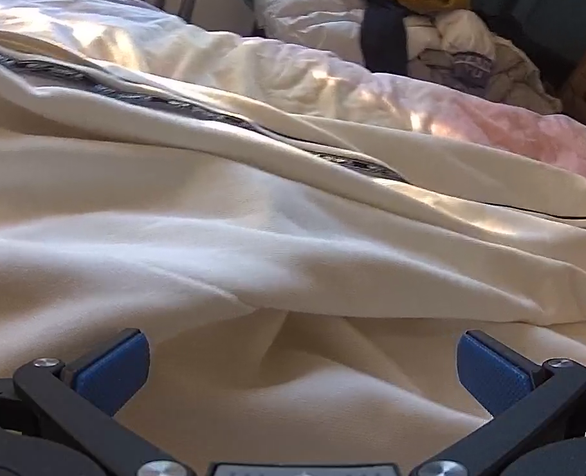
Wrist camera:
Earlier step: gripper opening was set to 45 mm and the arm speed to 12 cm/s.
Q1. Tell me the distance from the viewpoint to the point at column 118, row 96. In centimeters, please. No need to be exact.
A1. 32

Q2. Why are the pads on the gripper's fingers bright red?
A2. They aren't red; they're blue.

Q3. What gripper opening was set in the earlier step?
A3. 45 mm

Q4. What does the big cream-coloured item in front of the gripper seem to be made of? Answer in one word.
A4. Fabric

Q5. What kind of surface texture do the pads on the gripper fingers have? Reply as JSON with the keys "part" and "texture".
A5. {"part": "gripper pads", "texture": "fine grid"}

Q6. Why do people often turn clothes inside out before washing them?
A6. To protect the colour and outer surface.

